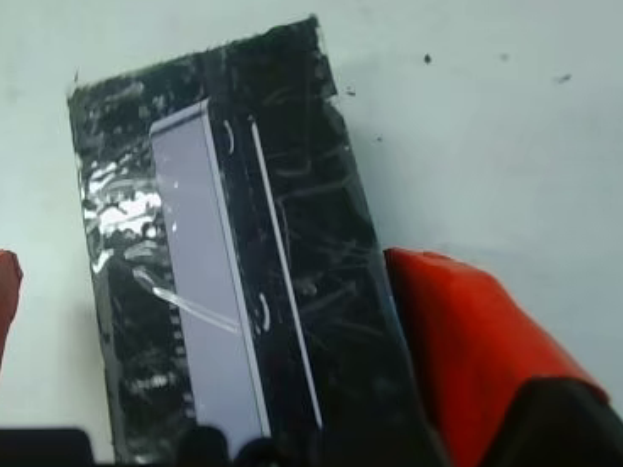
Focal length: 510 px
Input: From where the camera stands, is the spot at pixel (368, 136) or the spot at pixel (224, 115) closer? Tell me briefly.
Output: The spot at pixel (224, 115) is closer.
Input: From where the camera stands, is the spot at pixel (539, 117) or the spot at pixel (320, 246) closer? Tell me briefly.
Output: The spot at pixel (320, 246) is closer.
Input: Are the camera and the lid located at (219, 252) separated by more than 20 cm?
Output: no
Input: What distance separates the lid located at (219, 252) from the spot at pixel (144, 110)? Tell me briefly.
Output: Around 3.7 cm.
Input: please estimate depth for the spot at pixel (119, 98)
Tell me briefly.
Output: Somewhere near 11.1 cm.
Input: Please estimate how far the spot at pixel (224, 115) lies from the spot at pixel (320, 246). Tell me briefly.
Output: Roughly 3.5 cm in a straight line.
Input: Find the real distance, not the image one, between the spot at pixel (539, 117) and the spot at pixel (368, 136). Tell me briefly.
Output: Just about 3.8 cm.
